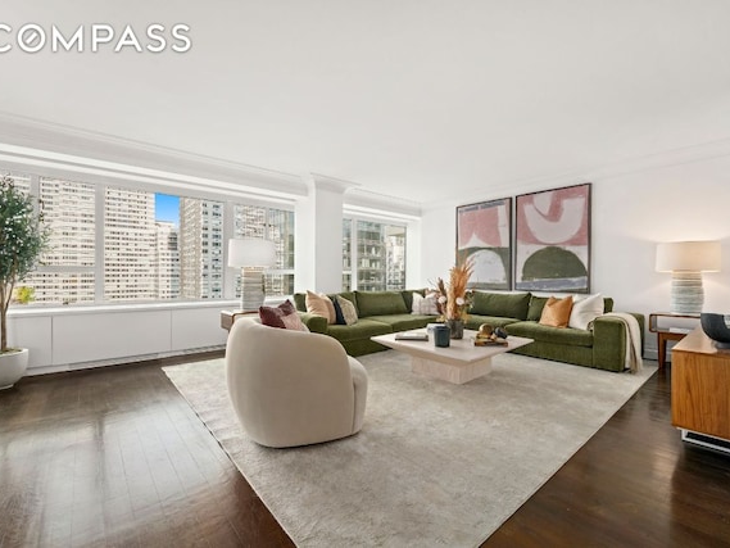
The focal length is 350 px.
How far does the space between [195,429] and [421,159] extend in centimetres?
384

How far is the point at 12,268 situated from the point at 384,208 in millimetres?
5226

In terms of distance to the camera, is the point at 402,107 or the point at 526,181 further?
the point at 526,181

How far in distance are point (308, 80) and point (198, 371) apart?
320 centimetres

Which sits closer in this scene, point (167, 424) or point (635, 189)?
point (167, 424)

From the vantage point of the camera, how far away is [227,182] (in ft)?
16.3

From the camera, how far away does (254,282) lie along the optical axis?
455cm

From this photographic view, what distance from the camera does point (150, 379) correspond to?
3.72m

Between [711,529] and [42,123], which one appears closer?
[711,529]

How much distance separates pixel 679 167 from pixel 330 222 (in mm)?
4669

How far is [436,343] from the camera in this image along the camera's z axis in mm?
3344

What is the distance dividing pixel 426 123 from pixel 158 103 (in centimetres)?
242

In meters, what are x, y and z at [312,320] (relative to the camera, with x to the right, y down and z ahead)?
(-0.61, 0.54, 4.13)

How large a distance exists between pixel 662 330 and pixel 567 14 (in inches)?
144

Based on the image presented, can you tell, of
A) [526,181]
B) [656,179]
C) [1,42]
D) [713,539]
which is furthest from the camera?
[526,181]

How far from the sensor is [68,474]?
196cm

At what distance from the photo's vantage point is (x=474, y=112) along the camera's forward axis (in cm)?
317

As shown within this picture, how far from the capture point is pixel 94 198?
4.48 metres

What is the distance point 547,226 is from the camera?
17.3 ft

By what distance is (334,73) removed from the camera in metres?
2.59

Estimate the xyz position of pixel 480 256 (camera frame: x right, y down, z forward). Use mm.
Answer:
(2051, -320, 6153)

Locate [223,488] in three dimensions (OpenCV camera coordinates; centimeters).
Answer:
(-73, 111, 183)

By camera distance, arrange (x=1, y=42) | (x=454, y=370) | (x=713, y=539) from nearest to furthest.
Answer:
(x=713, y=539)
(x=1, y=42)
(x=454, y=370)
